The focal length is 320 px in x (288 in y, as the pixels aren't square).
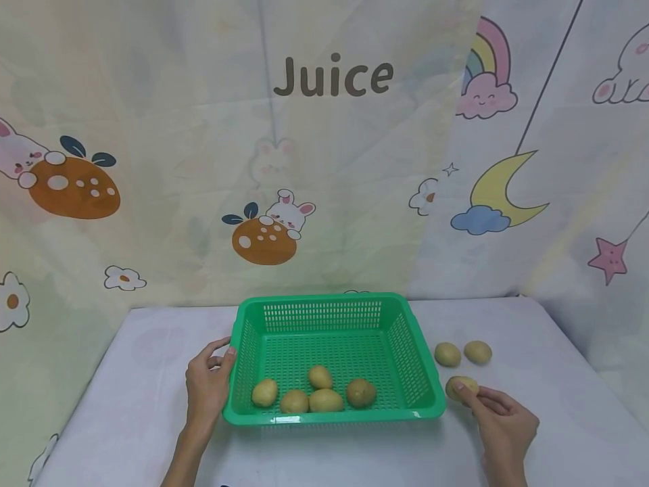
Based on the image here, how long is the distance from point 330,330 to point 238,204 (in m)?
0.37

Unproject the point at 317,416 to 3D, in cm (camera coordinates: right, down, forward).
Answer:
(-1.3, 33.2, 54.5)

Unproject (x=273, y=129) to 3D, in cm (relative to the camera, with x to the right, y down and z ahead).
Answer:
(-7.8, -19.5, 48.1)

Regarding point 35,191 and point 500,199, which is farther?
point 500,199

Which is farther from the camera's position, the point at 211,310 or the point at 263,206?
the point at 211,310

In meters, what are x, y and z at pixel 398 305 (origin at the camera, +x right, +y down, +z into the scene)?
(0.150, 0.140, 0.656)

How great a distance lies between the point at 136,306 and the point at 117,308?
0.06m

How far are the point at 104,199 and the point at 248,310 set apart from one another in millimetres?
346

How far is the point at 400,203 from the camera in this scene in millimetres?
612

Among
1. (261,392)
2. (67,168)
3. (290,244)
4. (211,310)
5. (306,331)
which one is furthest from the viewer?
(211,310)

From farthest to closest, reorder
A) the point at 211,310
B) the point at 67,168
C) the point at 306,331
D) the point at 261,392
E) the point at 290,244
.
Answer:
1. the point at 211,310
2. the point at 306,331
3. the point at 290,244
4. the point at 261,392
5. the point at 67,168

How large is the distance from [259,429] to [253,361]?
0.13m

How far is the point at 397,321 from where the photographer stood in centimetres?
65.1

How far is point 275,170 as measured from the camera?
52.8 centimetres

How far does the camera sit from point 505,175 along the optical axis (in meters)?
0.58

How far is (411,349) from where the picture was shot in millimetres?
592

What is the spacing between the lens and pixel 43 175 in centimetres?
46.7

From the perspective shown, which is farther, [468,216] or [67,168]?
[468,216]

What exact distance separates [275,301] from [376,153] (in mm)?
378

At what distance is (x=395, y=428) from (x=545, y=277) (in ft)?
1.71

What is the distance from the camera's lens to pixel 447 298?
84.0 cm

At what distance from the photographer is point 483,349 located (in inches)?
25.62

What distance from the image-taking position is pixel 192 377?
49.2cm
